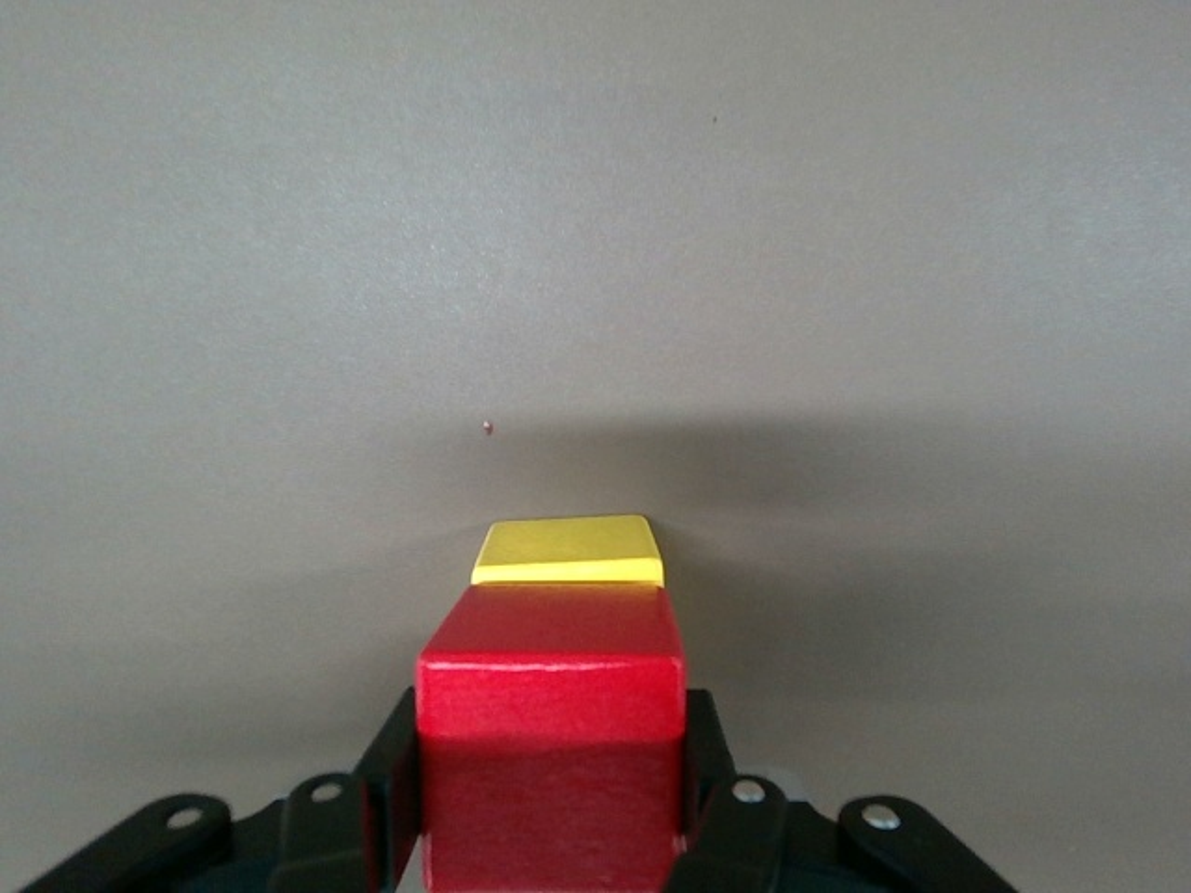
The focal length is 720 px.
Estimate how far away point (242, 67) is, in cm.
20.3
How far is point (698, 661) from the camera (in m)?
0.238
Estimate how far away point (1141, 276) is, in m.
0.223
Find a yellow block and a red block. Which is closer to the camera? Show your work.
Yellow block: pixel (609, 547), depth: about 19.5 cm
Red block: pixel (551, 683), depth: about 13.5 cm
Compare the depths: 13.5 < 19.5
Closer to the camera: red block
